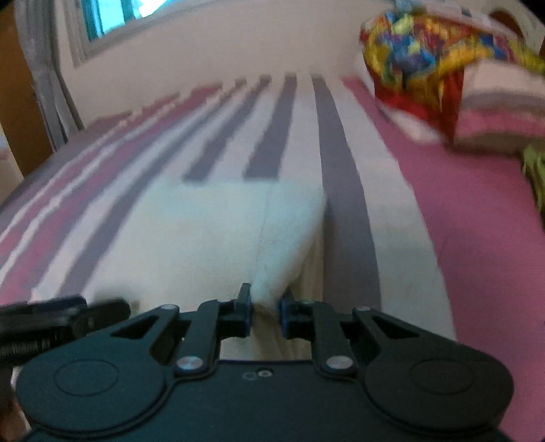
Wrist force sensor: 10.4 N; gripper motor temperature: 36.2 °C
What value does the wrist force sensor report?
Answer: The wrist force sensor reports 10.4 N.
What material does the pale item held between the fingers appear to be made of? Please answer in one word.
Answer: Fabric
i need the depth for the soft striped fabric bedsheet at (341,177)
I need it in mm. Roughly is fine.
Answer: Roughly 300 mm.
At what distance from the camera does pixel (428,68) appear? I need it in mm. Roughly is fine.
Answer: Roughly 282 mm.
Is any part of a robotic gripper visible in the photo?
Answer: Yes, part of a black gripper is visible at the bottom of the photo.
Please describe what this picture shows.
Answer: The picture shows a black gripper pinching a pale piece of cloth above a striped bed cover, with a colourful patterned item in the background.
